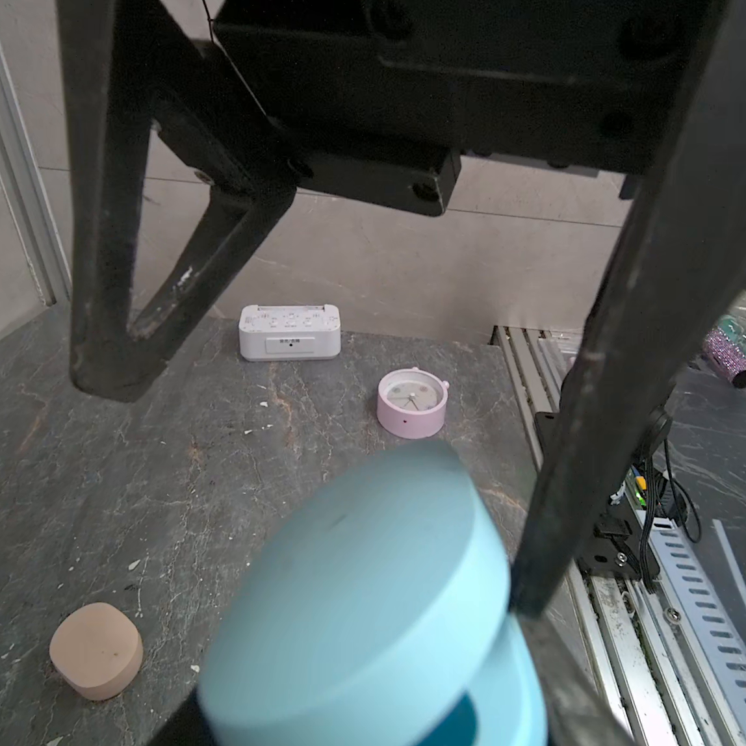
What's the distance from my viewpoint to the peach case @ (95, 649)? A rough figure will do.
About 29 cm.
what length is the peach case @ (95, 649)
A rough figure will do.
close to 6 cm
